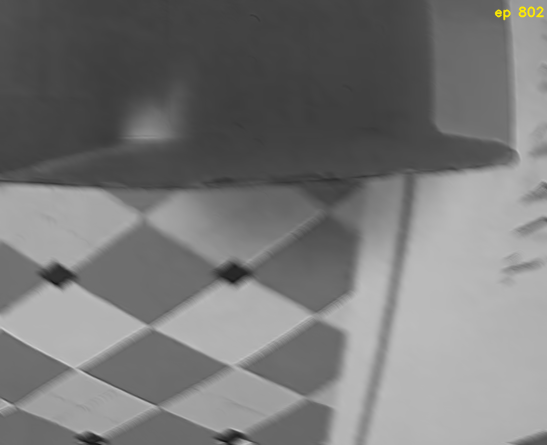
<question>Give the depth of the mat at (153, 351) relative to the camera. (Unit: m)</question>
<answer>0.304 meters.</answer>
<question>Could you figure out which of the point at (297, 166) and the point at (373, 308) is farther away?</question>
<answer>The point at (373, 308).</answer>
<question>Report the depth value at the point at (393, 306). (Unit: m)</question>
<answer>0.318 meters.</answer>
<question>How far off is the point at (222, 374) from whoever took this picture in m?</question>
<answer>0.324 meters.</answer>
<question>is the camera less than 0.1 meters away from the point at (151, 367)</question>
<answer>No.</answer>
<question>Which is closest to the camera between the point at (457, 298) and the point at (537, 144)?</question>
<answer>The point at (537, 144).</answer>
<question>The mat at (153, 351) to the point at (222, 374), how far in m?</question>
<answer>0.048 meters.</answer>
